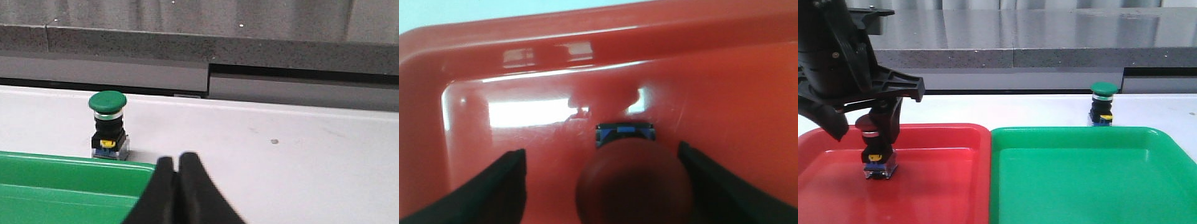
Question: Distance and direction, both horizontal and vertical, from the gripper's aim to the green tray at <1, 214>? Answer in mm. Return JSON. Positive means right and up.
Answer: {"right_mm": -159, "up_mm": -169}

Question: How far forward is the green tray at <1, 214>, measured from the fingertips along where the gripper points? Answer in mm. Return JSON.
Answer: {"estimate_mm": 192}

